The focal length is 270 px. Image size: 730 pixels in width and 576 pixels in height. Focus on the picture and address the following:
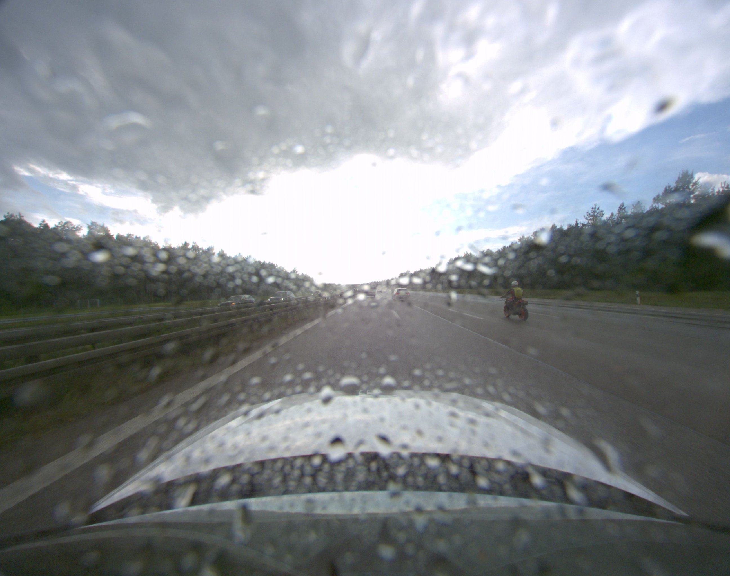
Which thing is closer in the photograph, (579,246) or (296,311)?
(296,311)

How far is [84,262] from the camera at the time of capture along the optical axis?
4589cm

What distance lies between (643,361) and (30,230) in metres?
72.9

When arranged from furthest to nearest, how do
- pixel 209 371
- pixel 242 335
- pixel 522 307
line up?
pixel 522 307, pixel 242 335, pixel 209 371

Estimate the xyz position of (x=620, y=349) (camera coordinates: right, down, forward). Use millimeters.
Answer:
(5721, 1417, 6234)

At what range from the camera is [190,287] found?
2747 inches

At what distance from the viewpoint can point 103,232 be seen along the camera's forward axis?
51.0 meters

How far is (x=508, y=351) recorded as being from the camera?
6.14 m

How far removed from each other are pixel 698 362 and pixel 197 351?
10.1m

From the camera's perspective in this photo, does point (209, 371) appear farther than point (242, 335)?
No

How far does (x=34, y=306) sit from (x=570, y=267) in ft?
249

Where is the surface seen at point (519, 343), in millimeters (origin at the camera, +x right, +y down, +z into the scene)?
(3819, 1447, 6986)

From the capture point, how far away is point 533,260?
156 ft

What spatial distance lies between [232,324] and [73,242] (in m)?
60.6

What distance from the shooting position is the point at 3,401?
328 centimetres

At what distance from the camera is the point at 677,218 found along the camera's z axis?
2689cm

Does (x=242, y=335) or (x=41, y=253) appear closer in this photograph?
(x=242, y=335)

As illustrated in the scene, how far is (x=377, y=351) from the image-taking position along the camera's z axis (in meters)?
6.58

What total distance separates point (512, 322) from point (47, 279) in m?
58.6

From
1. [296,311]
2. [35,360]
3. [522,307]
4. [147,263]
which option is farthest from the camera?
[147,263]

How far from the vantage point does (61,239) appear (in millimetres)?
45182

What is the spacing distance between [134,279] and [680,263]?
3092 inches

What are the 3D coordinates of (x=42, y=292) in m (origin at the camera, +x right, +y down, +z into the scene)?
(-46.80, 0.89, 39.04)
